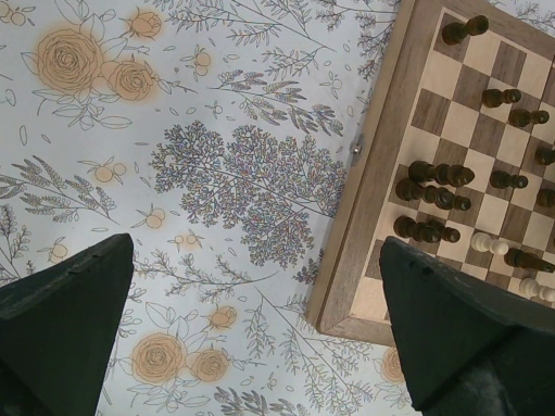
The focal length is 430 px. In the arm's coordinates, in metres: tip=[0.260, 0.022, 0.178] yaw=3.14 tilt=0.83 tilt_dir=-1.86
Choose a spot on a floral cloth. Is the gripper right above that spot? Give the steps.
Floral cloth: pixel (162, 82)
Where the gripper would land: (187, 196)
Offset right in the picture ≈ -0.017 m
Offset up in the picture ≈ 0.081 m
Picture right, in the arm's axes = (cos(yaw), sin(yaw)) = (cos(3.14), sin(3.14)) = (-1.000, 0.002)
Picture up, in the arm's axes = (-sin(yaw), cos(yaw)) = (-0.002, -1.000)
Move = offset right × picture right + offset up × picture up = -0.017 × (-1.000, 0.002) + 0.081 × (-0.002, -1.000) = (0.017, -0.081) m
Target = tip + move = (0.260, 0.022) + (0.017, -0.081) = (0.277, -0.059) m
Length of the move = √(0.017² + (-0.081)²) = 0.083 m
Lined up (within 0.02 m)? 0.083 ≥ 0.02, so no
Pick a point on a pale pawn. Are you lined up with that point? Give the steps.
Pale pawn: pixel (482, 241)
Where the gripper would land: (187, 196)
Offset right in the picture ≈ 0.245 m
Offset up in the picture ≈ -0.041 m
Picture right, in the arm's axes = (cos(yaw), sin(yaw)) = (cos(3.14), sin(3.14)) = (-1.000, 0.002)
Picture up, in the arm's axes = (-sin(yaw), cos(yaw)) = (-0.002, -1.000)
Move = offset right × picture right + offset up × picture up = 0.245 × (-1.000, 0.002) + (-0.041) × (-0.002, -1.000) = (-0.245, 0.041) m
Target = tip + move = (0.260, 0.022) + (-0.245, 0.041) = (0.015, 0.063) m
Length of the move = √((-0.245)² + 0.041²) = 0.248 m
Lined up (within 0.02 m)? 0.248 ≥ 0.02, so no
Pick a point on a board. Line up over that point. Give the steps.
Board: pixel (429, 116)
Where the gripper would land: (187, 196)
Offset right in the picture ≈ 0.186 m
Offset up in the picture ≈ 0.062 m
Picture right, in the arm's axes = (cos(yaw), sin(yaw)) = (cos(3.14), sin(3.14)) = (-1.000, 0.002)
Picture up, in the arm's axes = (-sin(yaw), cos(yaw)) = (-0.002, -1.000)
Move = offset right × picture right + offset up × picture up = 0.186 × (-1.000, 0.002) + 0.062 × (-0.002, -1.000) = (-0.186, -0.062) m
Target = tip + move = (0.260, 0.022) + (-0.186, -0.062) = (0.074, -0.040) m
Length of the move = √((-0.186)² + (-0.062)²) = 0.196 m
Lined up already (within 0.02 m)? 0.196 ≥ 0.02, so no
